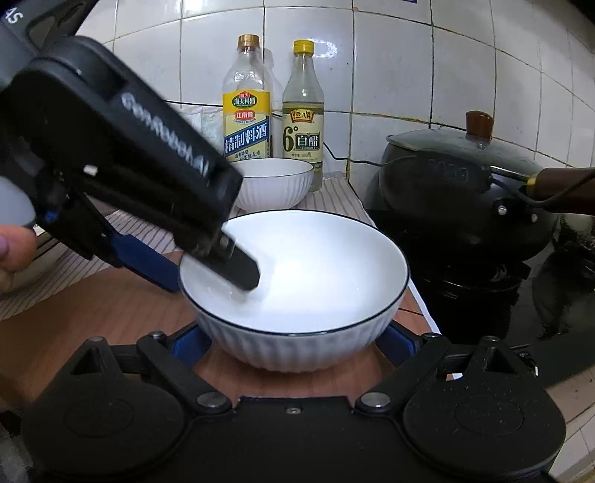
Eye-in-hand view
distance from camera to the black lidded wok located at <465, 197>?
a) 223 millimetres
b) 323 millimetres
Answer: a
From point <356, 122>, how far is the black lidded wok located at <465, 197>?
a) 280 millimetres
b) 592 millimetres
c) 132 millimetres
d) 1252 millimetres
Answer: a
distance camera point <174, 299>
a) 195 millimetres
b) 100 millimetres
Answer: a
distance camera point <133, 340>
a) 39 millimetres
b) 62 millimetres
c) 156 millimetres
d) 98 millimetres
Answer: c
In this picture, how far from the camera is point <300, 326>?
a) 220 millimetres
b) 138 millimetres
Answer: b
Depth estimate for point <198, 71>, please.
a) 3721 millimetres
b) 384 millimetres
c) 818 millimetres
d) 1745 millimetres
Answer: b
